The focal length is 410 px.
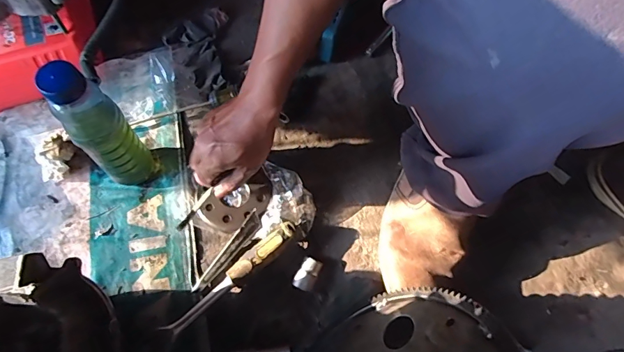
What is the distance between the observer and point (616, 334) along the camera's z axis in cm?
53.2

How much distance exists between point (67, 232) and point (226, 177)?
24.3cm

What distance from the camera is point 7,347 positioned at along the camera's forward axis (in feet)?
1.103

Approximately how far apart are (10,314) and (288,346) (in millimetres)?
305

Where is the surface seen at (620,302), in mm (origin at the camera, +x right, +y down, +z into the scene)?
(411, 169, 551)

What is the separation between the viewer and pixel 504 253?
57.4 centimetres

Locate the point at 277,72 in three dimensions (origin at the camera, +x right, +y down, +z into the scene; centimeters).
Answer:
(-3.8, -11.1, 44.4)

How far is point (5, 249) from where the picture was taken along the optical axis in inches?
21.10

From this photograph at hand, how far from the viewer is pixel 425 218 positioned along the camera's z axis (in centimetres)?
50.8

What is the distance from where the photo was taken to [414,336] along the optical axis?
16.80 inches

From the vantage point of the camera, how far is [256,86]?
461mm

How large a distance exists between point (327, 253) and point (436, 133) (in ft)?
1.191

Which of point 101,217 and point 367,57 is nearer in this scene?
point 101,217

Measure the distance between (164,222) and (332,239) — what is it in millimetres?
231

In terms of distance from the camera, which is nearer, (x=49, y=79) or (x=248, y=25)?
(x=49, y=79)

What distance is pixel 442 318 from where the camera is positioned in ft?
1.373

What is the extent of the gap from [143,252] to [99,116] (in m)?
0.192

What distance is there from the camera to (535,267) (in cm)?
56.4

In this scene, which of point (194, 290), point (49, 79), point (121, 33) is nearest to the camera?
point (49, 79)

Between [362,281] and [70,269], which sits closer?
[70,269]

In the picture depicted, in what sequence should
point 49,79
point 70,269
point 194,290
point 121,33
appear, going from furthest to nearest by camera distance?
point 121,33 > point 194,290 > point 70,269 > point 49,79

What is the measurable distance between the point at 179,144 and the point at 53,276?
0.816 ft

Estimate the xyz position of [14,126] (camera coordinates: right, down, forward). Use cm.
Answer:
(-44.0, -7.4, 60.3)
